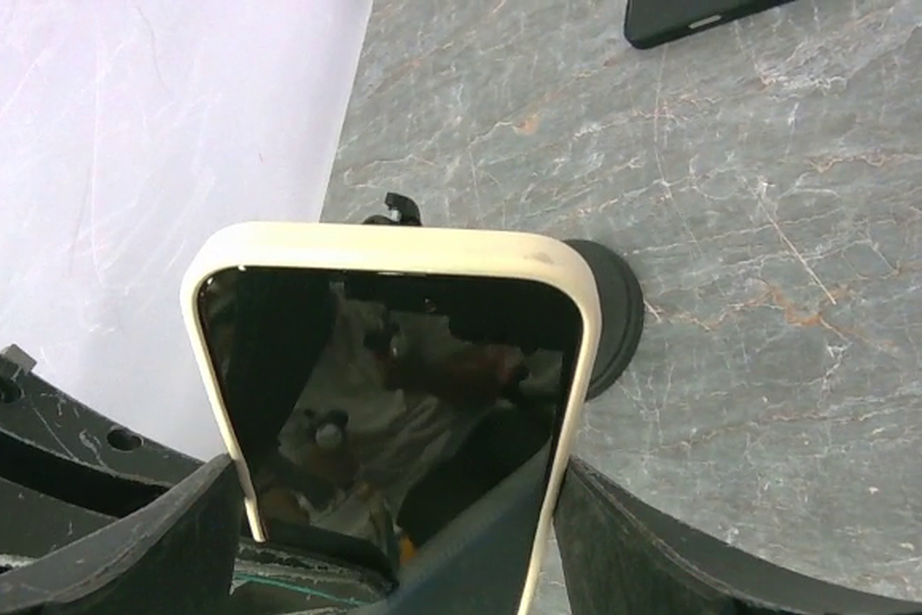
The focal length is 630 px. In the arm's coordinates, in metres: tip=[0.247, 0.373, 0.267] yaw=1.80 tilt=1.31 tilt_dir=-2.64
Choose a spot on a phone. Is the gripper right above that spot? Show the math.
Phone: pixel (655, 23)
Spot straight below the gripper: (401, 470)
Error right in the image ≈ 0.002 m
Error up in the image ≈ 0.319 m
Image right, in the arm's axes = (cos(yaw), sin(yaw)) = (cos(1.80), sin(1.80)) = (-0.227, 0.974)
Image up, in the arm's axes = (-sin(yaw), cos(yaw)) = (-0.974, -0.227)
Move = error right × image right + error up × image up = 0.002 × (-0.227, 0.974) + 0.319 × (-0.974, -0.227) = (-0.311, -0.070) m
New position = tip + move = (0.247, 0.373) + (-0.311, -0.070) = (-0.064, 0.303) m
Length of the move = √((-0.311)² + (-0.070)²) = 0.319 m
Lined up (within 0.02 m)? 0.319 ≥ 0.02, so no
